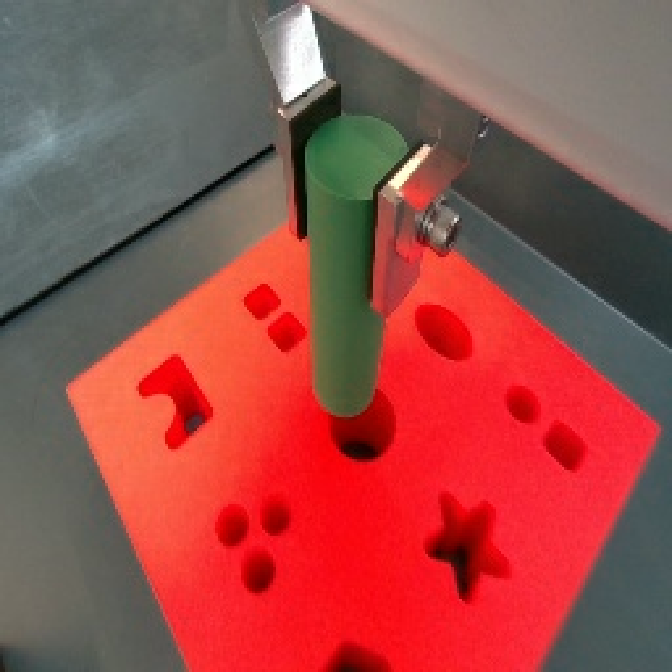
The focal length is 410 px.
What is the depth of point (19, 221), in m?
0.311
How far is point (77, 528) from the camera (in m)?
0.234
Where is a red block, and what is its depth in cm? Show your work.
Position in the image: (458, 521)
Opposite edges: (93, 451), (649, 451)
Size in pixels = 649 - 93 = 556 px
Actual size ≈ 28.0 cm
Depth = focal length · actual size / size in pixels = 410 · 28.0 / 556 = 20.6 cm
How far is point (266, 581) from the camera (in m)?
0.191
